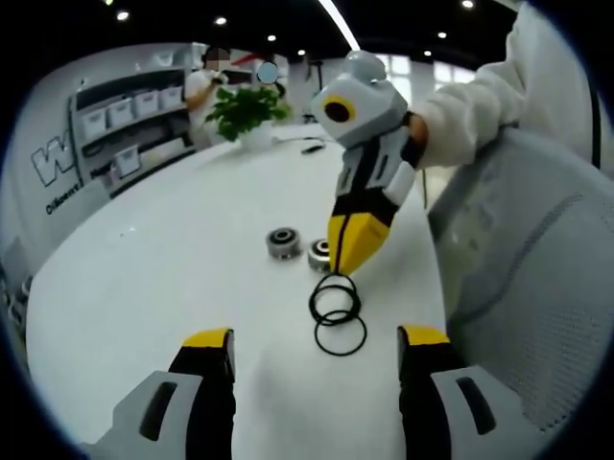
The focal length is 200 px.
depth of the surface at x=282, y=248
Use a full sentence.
The estimated depth of the surface at x=282, y=248 from the camera is 0.230 m.
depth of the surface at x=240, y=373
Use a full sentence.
The estimated depth of the surface at x=240, y=373 from the camera is 0.128 m.
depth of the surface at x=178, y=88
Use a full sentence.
The estimated depth of the surface at x=178, y=88 from the camera is 1.451 m.
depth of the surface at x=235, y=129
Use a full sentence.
The estimated depth of the surface at x=235, y=129 from the camera is 0.700 m.
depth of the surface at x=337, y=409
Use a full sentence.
The estimated depth of the surface at x=337, y=409 from the camera is 0.104 m.
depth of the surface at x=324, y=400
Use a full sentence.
The estimated depth of the surface at x=324, y=400 from the camera is 0.111 m.
